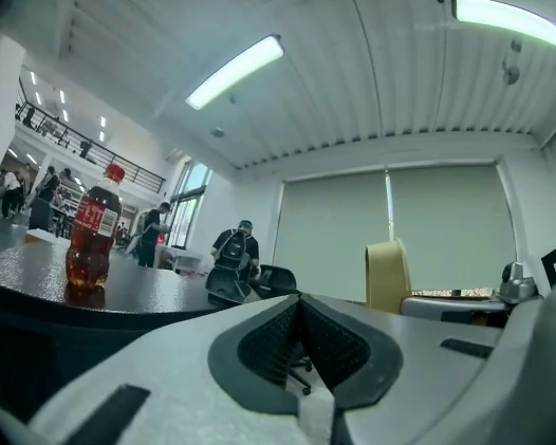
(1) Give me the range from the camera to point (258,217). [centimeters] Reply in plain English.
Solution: In camera coordinates, point (258,217) has a depth of 273.4 cm.
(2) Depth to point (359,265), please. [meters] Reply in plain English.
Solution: Looking through the camera, point (359,265) is about 1.840 m away.
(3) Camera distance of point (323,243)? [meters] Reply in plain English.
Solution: The z-distance from the camera to point (323,243) is 2.165 m.
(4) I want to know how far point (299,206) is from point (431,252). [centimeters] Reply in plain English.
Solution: The straight-line distance between point (299,206) and point (431,252) is 194.6 cm.
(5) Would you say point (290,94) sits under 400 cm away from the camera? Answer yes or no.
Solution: Yes.
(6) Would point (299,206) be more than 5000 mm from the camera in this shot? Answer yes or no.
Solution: No.
